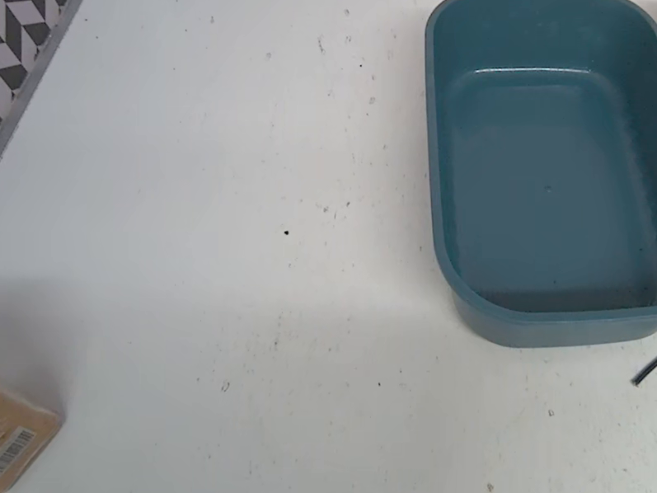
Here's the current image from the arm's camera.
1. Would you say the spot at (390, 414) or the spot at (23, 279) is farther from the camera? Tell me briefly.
Probably the spot at (23, 279).
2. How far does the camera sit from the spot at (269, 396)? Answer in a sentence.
I'd say 13.1 inches.
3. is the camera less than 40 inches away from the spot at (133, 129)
Yes
